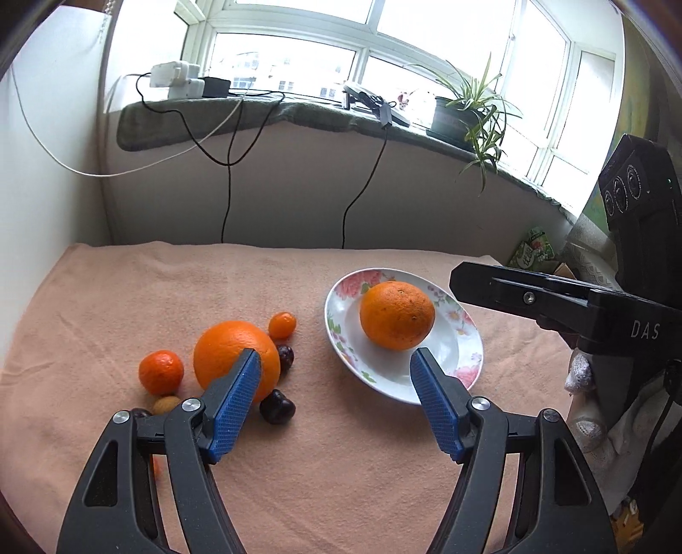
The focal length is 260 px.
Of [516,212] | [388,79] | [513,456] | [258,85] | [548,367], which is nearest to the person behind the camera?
[513,456]

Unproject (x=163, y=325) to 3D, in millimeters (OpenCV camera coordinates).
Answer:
(-171, 41, 217)

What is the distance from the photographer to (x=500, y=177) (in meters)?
0.546

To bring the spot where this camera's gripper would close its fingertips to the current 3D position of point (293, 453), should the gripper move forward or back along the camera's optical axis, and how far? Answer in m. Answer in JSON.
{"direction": "forward", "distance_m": 0.032}

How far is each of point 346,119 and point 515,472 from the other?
0.545 meters

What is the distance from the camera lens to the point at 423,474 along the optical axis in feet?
0.528

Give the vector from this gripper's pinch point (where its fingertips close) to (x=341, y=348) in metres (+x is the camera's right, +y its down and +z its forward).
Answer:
(0.005, 0.019, 0.084)

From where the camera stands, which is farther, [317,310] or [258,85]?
[258,85]

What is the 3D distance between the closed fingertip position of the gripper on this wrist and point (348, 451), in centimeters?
10.3

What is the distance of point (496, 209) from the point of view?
61.8 cm

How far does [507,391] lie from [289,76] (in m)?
1.289

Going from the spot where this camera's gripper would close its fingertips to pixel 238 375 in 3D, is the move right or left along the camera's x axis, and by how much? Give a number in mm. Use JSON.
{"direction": "left", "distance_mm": 37}

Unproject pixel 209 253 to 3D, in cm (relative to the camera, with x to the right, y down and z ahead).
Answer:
(-16.4, -3.9, 31.1)

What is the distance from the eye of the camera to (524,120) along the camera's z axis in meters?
1.171

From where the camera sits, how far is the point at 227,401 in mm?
77

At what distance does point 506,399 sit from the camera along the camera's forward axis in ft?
0.753

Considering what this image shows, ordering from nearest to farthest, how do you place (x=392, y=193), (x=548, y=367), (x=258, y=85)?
(x=548, y=367)
(x=392, y=193)
(x=258, y=85)

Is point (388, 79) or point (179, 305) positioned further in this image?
point (388, 79)

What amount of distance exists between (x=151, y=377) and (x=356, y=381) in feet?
0.570

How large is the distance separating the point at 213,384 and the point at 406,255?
0.384 meters

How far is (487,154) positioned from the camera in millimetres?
390

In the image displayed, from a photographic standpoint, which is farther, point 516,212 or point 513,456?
point 516,212

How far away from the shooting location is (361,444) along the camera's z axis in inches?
6.99

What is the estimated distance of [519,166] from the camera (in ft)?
4.771

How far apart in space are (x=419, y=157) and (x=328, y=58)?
2.840 feet

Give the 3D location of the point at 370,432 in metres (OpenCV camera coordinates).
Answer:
(0.028, 0.121, 0.187)

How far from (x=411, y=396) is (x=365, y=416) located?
1.62 inches
